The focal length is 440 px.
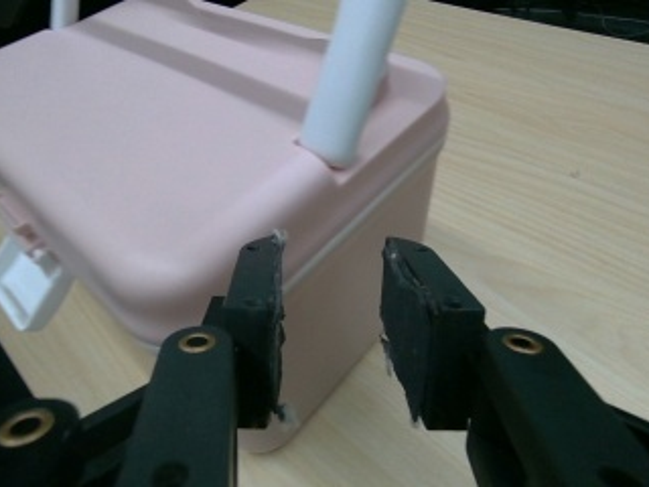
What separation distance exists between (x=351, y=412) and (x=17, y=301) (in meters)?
0.173

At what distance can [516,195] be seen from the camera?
33.7 centimetres

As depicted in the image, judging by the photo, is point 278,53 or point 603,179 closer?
point 278,53

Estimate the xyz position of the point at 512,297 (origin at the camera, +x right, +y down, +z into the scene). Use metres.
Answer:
(0.115, 0.033, 0.281)

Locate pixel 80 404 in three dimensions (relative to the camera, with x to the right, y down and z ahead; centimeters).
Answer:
(-14.4, 9.5, 24.9)

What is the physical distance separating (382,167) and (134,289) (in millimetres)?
94

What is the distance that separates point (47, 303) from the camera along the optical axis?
177mm

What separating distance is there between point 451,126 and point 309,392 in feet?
0.910

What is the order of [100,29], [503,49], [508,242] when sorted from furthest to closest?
[503,49]
[508,242]
[100,29]

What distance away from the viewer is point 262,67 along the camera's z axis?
0.190 metres

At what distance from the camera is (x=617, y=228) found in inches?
12.22

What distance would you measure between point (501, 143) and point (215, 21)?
256 mm

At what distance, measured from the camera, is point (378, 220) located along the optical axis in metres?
0.176

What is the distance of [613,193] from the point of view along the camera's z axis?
0.332m

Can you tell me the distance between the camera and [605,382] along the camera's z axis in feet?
0.799

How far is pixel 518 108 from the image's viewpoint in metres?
0.407

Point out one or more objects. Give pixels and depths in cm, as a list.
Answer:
- latch (27, 274): 18.5 cm

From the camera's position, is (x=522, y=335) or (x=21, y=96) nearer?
(x=522, y=335)
